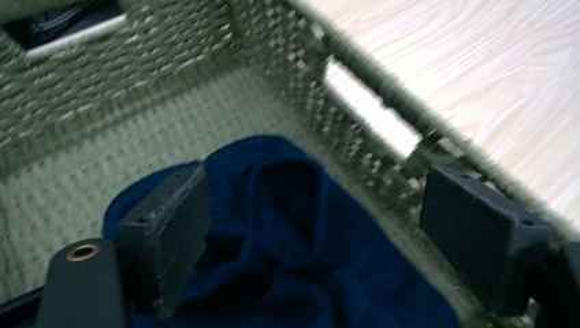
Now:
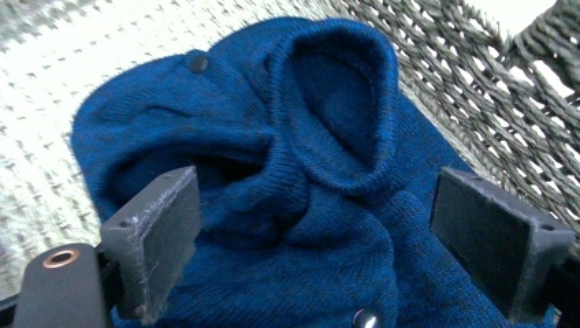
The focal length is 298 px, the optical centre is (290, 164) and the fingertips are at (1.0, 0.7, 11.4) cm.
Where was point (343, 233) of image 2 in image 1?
[296, 301]
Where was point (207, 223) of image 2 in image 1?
[199, 295]
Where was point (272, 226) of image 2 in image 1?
[248, 295]
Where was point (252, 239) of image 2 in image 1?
[231, 307]
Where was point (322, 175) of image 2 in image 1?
[279, 257]
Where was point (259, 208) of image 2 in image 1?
[235, 283]
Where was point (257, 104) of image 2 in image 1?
[238, 205]
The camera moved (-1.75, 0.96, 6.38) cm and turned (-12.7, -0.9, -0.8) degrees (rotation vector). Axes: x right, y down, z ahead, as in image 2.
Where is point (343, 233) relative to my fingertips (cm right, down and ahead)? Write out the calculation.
Match in image 1: (296, 301)
Lens distortion: small
With the camera's turn undone = (296, 301) rotated by (12.7, 0.9, 0.8) degrees = (299, 227)
Disparity in x = 299 - 343 = -44 px
Pixels from centre = 299 - 290 = 9 px
Depth = (focal length · move right - pixels from centre · move ahead) / disparity = (298 · (-1.75) - 9 · 6.38) / (-44) = (-521.5 - 57.42) / (-44) = -578.92 / (-44) = 13.2 cm
Right of the camera = (x - centre x) · depth / focal length = (343 - 290) · 13.2 / 298 = 2.3 cm
Down from the camera = (y - centre y) · depth / focal length = (233 - 164) · 13.2 / 298 = 3.1 cm
Offset = (right, down, depth) - fingertips = (2.3, 3.1, 13.2) - (1.0, 0.7, 11.4) = (1.3, 2.4, 1.8) cm
If I closed now, would that point be between the fingertips? no
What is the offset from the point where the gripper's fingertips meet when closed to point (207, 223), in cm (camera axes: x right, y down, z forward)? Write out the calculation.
Match in image 1: (199, 295)
Lens distortion: small
With the camera's turn undone = (199, 295) rotated by (12.7, 0.9, 0.8) degrees = (209, 221)
Disparity in x = 209 - 207 = 2 px, too small to triangulate
Depth by eye ≈ 12.7 cm
Right of the camera = (x - centre x) · depth / focal length = (207 - 290) · 12.7 / 298 = -3.5 cm
Down from the camera = (y - centre y) · depth / focal length = (223 - 164) · 12.7 / 298 = 2.5 cm
Offset = (right, down, depth) - fingertips = (-3.5, 2.5, 12.7) - (1.0, 0.7, 11.4) = (-4.5, 1.8, 1.3) cm
If I closed now, would that point be between the fingertips? no
